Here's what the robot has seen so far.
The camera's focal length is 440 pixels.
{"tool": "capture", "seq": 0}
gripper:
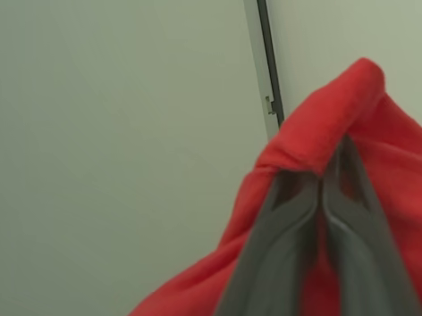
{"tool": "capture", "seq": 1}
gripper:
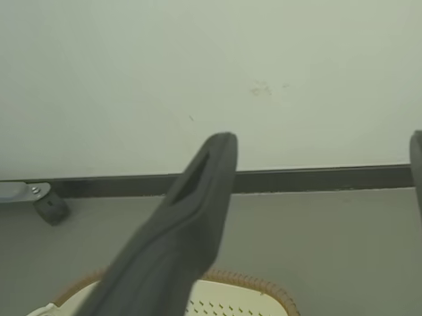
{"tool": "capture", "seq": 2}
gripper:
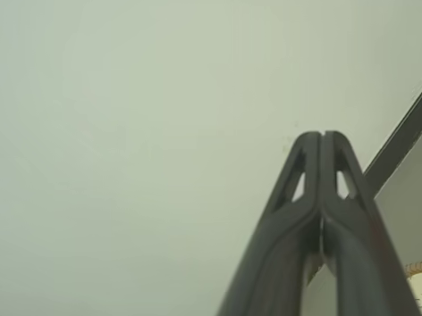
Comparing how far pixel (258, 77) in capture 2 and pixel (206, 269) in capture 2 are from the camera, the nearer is pixel (258, 77) in capture 2.
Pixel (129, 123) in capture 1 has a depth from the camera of 80.1 cm.
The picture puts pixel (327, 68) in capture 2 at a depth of 61.1 cm.
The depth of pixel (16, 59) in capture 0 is 72.8 cm.
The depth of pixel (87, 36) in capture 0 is 73.1 cm.
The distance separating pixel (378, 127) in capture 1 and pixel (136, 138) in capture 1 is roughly 41.1 cm.
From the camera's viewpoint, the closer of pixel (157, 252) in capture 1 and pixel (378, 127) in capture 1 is pixel (157, 252) in capture 1.
